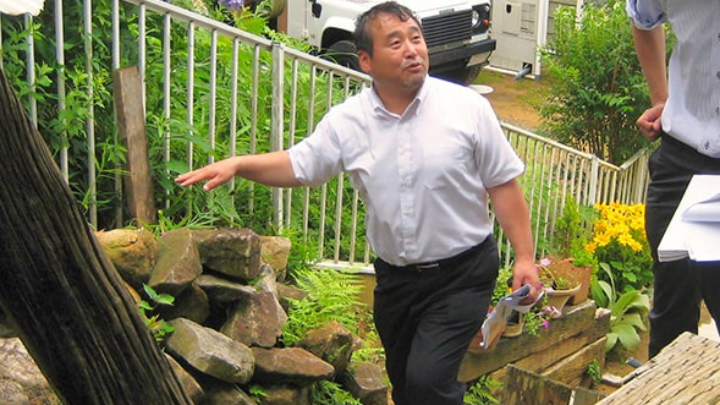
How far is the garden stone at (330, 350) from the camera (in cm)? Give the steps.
Edge pixels: (306, 333), (348, 366)
True size ≈ 21.5 cm
Apparent size = √((348 - 306)² + (366 - 333)²) = 53 px
Focal length ≈ 1130 px
Depth = focal length × true size / apparent size = 1130 × 21.5 / 53 = 458.4 cm
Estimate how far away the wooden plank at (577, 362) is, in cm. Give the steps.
Edge pixels: (542, 376), (606, 339)
True size ≈ 40.5 cm
Apparent size = √((606 - 542)² + (376 - 339)²) = 74 px
Depth = focal length × true size / apparent size = 1130 × 40.5 / 74 = 618.4 cm
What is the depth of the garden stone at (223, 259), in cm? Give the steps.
Edge pixels: (199, 254), (261, 254)
True size ≈ 24.2 cm
Apparent size = 261 - 199 = 62 px
Depth = focal length × true size / apparent size = 1130 × 24.2 / 62 = 441.1 cm
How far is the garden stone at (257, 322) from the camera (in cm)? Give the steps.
Edge pixels: (271, 292), (243, 344)
True size ≈ 22.5 cm
Apparent size = √((271 - 243)² + (344 - 292)²) = 59 px
Depth = focal length × true size / apparent size = 1130 × 22.5 / 59 = 430.9 cm
